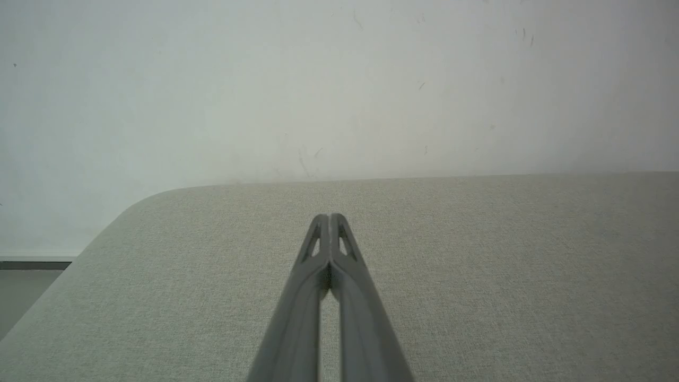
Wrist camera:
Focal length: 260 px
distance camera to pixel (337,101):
0.500 meters.
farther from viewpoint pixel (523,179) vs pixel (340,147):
Pixel (340,147).
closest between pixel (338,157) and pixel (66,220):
Pixel (338,157).
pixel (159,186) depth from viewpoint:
0.625 meters.
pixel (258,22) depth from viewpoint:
0.426 meters.
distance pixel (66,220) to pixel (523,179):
1.096 meters.
